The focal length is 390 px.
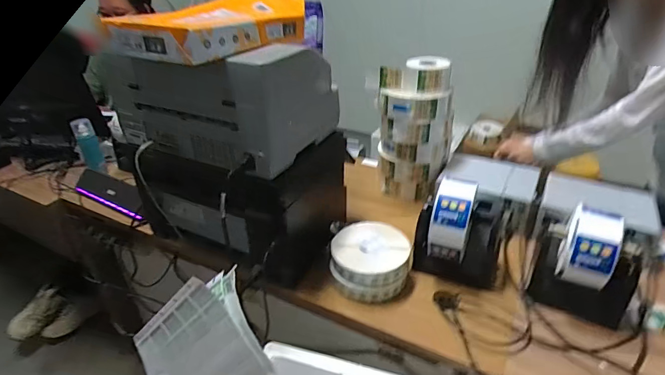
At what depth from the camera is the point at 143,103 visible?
2.477ft

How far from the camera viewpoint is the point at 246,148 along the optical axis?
669 mm

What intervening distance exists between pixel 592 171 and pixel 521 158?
120.4 centimetres

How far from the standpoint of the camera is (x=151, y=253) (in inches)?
42.88

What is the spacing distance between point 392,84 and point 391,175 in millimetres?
237

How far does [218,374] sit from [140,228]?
760mm

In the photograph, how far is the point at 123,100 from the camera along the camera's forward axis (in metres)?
0.777

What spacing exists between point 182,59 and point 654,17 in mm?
1013

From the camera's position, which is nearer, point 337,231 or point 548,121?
point 337,231

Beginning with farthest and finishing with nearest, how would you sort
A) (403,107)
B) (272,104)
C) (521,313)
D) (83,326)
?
(83,326) > (403,107) > (521,313) > (272,104)

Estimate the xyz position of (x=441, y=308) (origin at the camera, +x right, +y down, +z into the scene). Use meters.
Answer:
(0.205, 0.226, 0.736)

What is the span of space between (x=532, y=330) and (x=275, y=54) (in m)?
0.650

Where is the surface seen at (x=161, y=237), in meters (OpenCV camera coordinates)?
(-0.434, 0.127, 1.003)

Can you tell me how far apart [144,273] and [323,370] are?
62.2cm

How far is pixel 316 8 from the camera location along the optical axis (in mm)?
2675

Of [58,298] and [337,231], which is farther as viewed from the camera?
[58,298]

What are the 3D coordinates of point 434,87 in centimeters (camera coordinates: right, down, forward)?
(24.1, -23.4, 92.6)

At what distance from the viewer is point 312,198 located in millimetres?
782

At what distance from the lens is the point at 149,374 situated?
404 millimetres

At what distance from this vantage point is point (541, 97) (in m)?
1.115

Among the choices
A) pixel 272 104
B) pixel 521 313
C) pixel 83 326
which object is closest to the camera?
pixel 272 104

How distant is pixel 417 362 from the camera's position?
82.9 cm

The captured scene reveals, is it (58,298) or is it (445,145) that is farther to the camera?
(58,298)
